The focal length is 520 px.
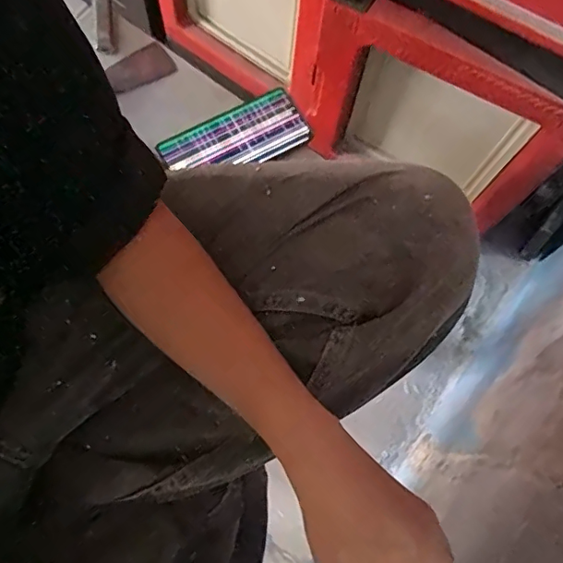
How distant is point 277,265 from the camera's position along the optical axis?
341mm

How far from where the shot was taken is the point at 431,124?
697 millimetres

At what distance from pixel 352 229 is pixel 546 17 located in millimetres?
354

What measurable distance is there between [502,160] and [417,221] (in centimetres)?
44.2

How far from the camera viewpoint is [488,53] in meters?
0.58

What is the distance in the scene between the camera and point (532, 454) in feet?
1.52

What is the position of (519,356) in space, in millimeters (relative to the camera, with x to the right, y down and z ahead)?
(292, 92, 645)

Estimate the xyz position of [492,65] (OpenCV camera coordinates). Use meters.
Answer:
(0.235, -0.242, 0.586)

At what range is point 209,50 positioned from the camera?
923mm

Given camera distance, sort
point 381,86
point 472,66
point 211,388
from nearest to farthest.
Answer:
point 211,388 < point 472,66 < point 381,86

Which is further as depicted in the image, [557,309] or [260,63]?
[260,63]

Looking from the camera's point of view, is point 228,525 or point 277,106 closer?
point 228,525

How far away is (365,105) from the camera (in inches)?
28.95

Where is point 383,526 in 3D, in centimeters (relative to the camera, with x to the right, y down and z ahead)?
(5.2, 12.4, 26.5)

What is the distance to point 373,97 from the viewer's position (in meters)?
0.72

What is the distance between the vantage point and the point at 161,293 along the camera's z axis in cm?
32.3

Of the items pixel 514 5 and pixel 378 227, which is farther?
pixel 514 5

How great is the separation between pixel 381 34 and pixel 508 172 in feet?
0.84

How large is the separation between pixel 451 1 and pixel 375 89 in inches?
6.30

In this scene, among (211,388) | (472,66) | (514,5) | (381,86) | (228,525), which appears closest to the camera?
(211,388)

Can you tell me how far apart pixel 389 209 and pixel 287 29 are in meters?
0.62

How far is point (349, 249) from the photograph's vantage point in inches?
13.06

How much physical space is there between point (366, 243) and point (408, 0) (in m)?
0.40
